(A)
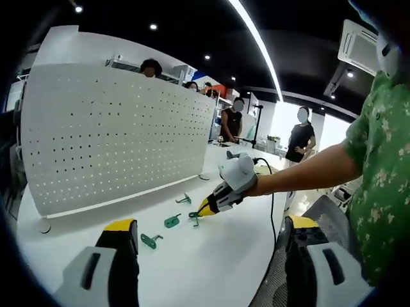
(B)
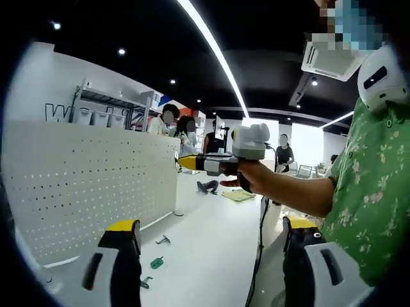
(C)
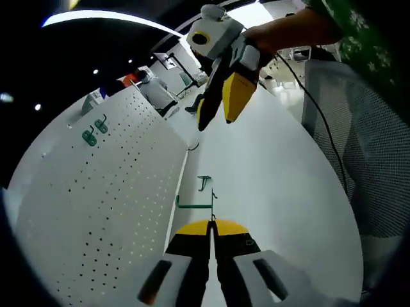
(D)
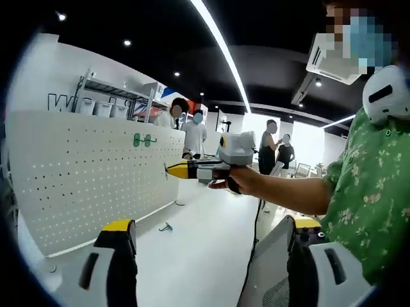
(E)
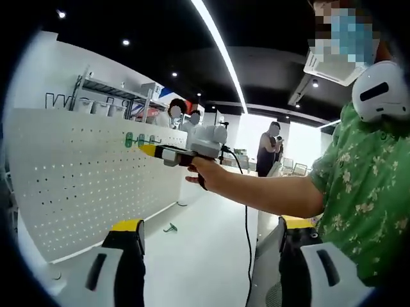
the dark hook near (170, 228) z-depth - 446 mm
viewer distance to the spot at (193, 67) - 3041 mm
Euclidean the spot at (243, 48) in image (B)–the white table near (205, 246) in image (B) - 2760 mm
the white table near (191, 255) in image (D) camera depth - 332 mm
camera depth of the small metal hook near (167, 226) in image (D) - 447 mm
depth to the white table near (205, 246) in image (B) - 405 mm
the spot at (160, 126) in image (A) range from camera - 400 mm
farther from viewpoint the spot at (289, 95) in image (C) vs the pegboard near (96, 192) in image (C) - the spot at (289, 95) in image (C)
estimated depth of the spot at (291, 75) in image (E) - 2393 mm
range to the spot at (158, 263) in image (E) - 269 mm
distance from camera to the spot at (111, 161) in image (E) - 295 mm
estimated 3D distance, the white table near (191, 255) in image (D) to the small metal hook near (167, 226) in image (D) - 162 mm
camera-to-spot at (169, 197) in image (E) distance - 620 mm
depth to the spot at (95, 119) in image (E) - 226 mm
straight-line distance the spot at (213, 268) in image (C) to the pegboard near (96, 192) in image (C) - 288 mm
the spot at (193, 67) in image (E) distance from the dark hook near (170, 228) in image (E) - 3718 mm
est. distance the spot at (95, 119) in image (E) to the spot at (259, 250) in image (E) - 631 mm
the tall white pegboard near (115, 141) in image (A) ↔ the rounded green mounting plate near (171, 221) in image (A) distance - 257 mm
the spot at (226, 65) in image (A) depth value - 3405 mm
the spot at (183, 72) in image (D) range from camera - 3283 mm
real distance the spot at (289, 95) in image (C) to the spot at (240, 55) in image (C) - 2263 mm
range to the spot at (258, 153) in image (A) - 1728 mm
